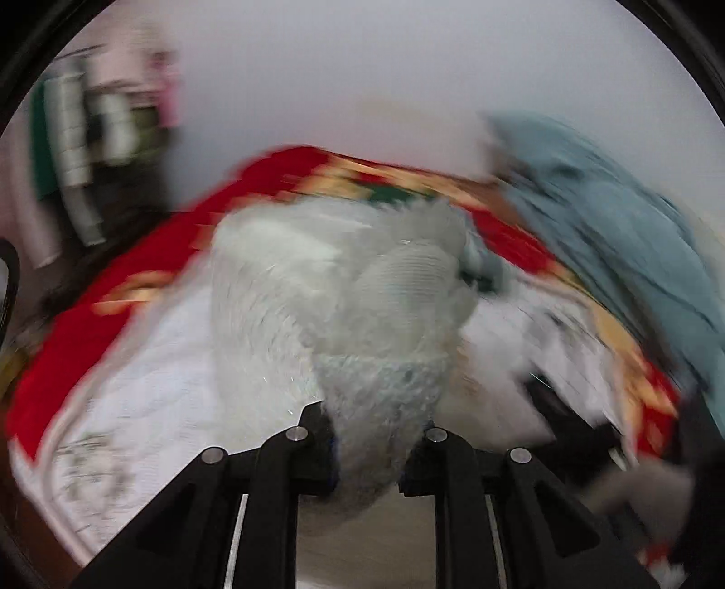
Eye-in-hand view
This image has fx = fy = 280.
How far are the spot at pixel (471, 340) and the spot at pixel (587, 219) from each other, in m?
0.611 metres.

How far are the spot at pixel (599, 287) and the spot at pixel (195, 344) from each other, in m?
0.952 metres.

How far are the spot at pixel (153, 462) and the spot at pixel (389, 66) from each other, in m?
1.422 metres.

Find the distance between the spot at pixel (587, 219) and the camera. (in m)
0.618 metres.

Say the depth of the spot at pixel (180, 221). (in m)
0.593 metres.

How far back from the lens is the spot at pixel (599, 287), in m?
0.580 metres.

